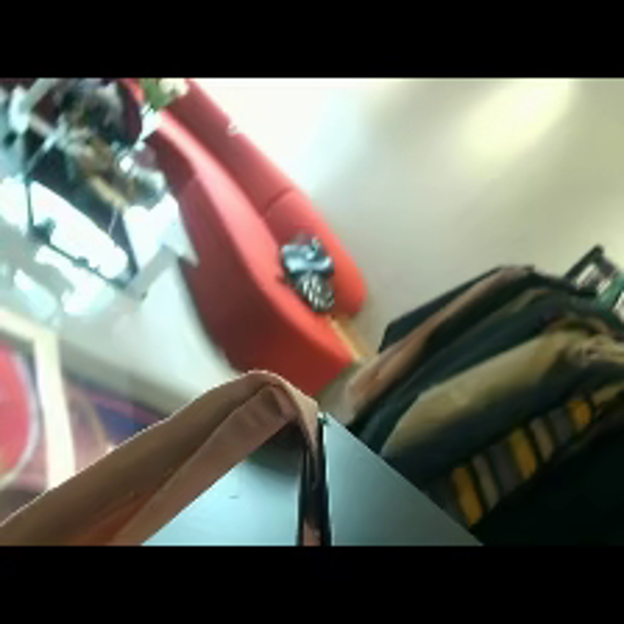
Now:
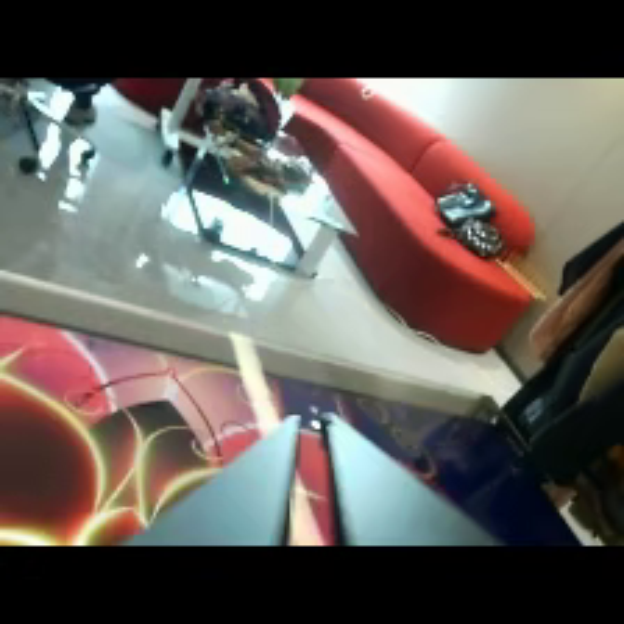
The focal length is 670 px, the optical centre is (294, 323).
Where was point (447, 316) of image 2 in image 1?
[266, 361]
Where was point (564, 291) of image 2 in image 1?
[382, 349]
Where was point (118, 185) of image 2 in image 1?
out of view
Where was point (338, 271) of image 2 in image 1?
[170, 298]
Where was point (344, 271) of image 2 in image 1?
[175, 299]
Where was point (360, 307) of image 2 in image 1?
[185, 338]
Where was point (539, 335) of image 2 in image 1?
[354, 387]
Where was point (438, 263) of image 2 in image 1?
[268, 309]
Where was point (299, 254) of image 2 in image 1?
[132, 272]
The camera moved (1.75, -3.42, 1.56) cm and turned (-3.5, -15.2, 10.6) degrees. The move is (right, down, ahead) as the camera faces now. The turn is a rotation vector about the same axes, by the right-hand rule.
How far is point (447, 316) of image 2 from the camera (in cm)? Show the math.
Match in image 1: (266, 361)
Lens distortion: small
Without the rotation = (266, 361) rotated by (3.5, 15.2, -10.6) degrees = (449, 308)
Shift in y = 308 - 316 = -8 px, too small to triangulate
Estimated depth ≈ 293.6 cm
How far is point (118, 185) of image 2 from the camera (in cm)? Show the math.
Match in image 1: out of view, so can't triangulate
Estimated depth ≈ 247.3 cm
